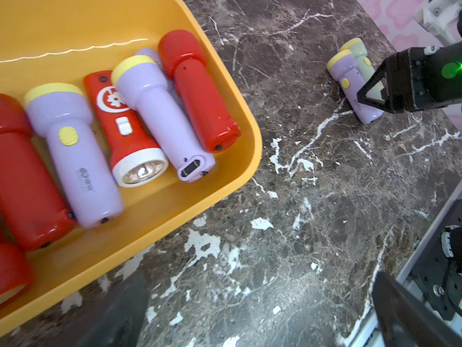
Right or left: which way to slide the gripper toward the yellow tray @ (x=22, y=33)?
left

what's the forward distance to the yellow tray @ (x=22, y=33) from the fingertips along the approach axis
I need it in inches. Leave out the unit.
8

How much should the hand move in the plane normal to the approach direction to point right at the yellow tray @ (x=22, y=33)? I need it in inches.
9 to the left / 3 up

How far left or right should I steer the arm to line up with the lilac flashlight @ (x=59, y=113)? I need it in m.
0.17 to the left

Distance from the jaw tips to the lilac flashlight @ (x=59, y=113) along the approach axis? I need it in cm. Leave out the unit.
13

